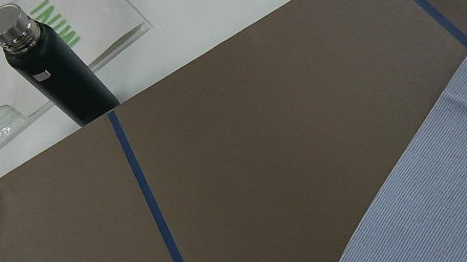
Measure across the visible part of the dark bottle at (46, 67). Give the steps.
Real size ≈ 6.7 cm
Opposite edges: (32, 82), (67, 46)
Apparent size = √((67 − 32)² + (82 − 46)²) = 50 px
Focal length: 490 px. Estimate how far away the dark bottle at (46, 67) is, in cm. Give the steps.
Depth = focal length × real size / apparent size = 490 × 6.7 / 50 = 65.7 cm
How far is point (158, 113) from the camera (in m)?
0.617
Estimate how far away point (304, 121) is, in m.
0.561
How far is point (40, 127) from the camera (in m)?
0.808
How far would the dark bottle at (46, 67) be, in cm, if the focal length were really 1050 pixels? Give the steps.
Depth = focal length × real size / apparent size = 1050 × 6.7 / 50 = 140.7 cm
